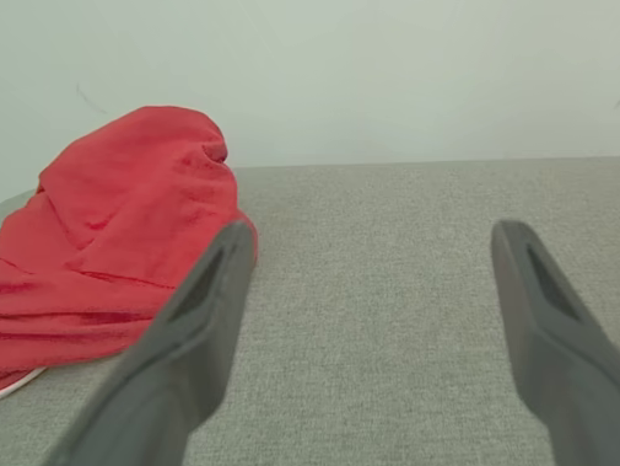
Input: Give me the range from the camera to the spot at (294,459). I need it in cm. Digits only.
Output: 24.2
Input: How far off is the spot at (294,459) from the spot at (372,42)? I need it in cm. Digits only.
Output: 48.6
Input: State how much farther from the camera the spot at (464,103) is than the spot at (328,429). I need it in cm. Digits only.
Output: 39.1
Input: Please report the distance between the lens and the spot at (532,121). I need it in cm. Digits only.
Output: 64.4
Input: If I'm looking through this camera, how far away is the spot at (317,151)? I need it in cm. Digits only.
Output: 67.9
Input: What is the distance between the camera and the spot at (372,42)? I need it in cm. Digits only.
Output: 62.3
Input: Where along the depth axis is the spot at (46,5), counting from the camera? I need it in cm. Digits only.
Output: 63.8
